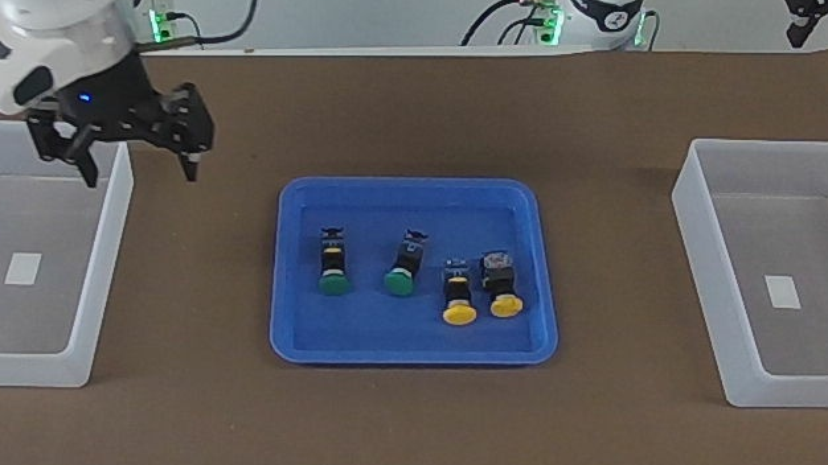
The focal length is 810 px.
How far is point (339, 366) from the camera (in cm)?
93.8
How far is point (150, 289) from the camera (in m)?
1.00
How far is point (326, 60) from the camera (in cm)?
124.1
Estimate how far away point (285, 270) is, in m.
0.99
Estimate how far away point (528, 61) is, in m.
1.25
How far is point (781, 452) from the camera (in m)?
0.89
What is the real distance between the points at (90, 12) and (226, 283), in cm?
50.3
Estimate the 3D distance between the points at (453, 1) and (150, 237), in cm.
118.3
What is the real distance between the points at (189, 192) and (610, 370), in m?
0.58
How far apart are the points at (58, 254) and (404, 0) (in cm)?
120.0
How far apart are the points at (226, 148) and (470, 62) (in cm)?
39.7
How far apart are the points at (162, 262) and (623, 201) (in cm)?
61.1
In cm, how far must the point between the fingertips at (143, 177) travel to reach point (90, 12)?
22.7
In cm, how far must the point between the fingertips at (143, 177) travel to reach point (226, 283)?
27.9
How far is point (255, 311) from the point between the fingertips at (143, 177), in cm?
28.3
